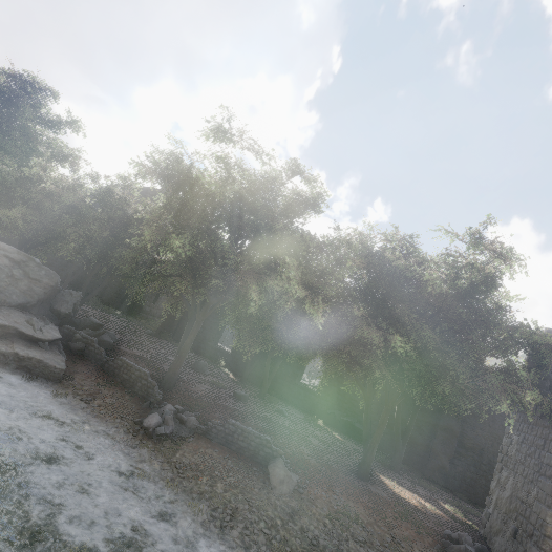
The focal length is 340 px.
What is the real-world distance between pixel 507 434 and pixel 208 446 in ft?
46.3

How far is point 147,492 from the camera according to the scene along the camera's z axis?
9.23 meters

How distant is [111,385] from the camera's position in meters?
13.9

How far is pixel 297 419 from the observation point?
21098mm

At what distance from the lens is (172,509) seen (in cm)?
902

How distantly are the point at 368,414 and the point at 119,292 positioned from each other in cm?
2675

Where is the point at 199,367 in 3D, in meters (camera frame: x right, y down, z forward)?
(-4.79, 5.89, 21.47)

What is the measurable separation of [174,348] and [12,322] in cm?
1271

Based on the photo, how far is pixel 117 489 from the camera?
905cm

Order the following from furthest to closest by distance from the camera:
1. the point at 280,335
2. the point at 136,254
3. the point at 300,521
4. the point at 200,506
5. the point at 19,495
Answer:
the point at 280,335, the point at 136,254, the point at 300,521, the point at 200,506, the point at 19,495

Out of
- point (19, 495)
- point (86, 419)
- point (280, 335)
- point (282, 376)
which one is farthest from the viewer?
point (282, 376)

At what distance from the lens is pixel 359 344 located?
52.1ft

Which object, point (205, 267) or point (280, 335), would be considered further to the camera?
point (280, 335)

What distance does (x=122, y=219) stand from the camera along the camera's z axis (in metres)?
19.6

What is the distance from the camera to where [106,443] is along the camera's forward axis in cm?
1065

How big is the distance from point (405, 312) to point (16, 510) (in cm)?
1310

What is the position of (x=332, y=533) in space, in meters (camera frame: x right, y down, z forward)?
(1.78, 8.12, 10.28)

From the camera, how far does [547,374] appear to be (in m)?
14.3

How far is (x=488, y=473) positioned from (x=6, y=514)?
26.2m

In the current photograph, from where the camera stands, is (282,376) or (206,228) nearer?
(206,228)

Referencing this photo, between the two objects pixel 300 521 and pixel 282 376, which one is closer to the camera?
pixel 300 521

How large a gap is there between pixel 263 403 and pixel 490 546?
42.1ft

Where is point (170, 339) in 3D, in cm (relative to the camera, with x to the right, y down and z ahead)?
(-915, 564, 2973)
